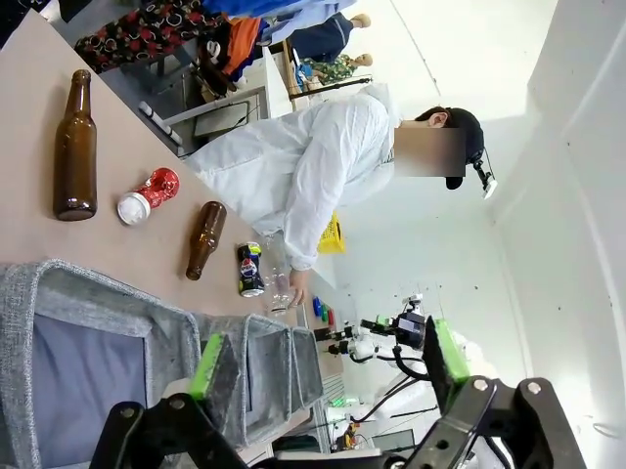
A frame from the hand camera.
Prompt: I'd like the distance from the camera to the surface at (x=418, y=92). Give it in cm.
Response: About 398.5 cm from the camera.

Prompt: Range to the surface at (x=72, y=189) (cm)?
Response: Depth: 31.6 cm.

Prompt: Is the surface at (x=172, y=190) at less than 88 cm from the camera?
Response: Yes.

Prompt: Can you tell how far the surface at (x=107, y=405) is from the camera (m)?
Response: 0.336 m, roughly.

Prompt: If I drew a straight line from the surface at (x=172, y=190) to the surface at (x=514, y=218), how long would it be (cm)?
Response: It's about 348.4 cm.

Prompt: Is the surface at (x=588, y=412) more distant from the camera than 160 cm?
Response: Yes.

